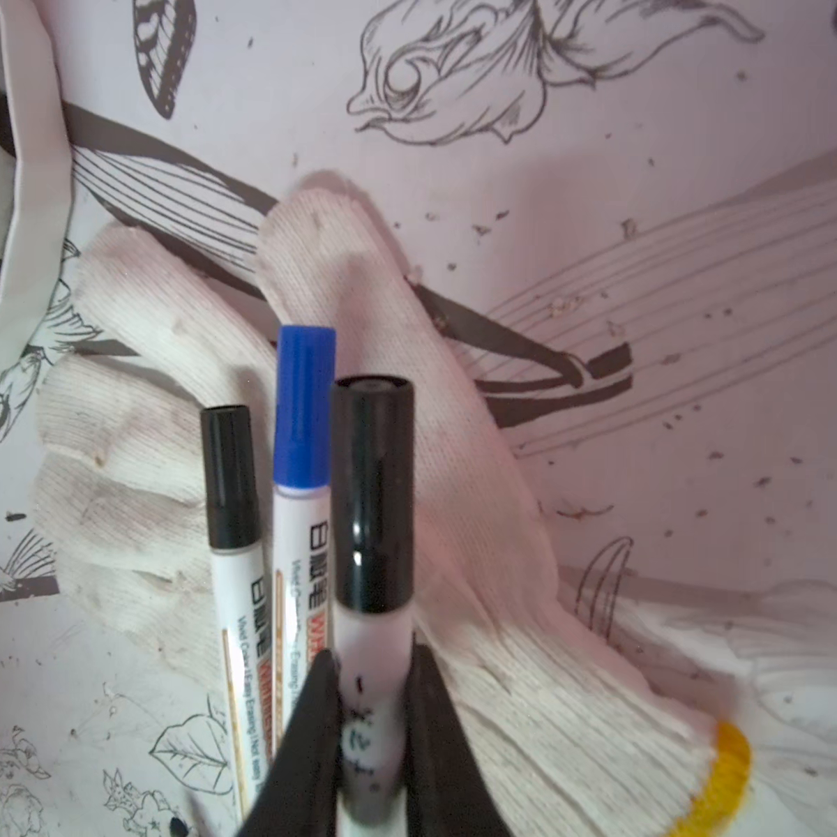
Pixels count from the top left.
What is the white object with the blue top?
It is a whiteboard marker with its cap on.
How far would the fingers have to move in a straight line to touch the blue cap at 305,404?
Looks like 55 mm.
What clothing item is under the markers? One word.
Glove
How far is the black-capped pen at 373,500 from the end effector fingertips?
roughly 44 mm
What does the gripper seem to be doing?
It seems to be holding a marker above a glove with other markers on it.
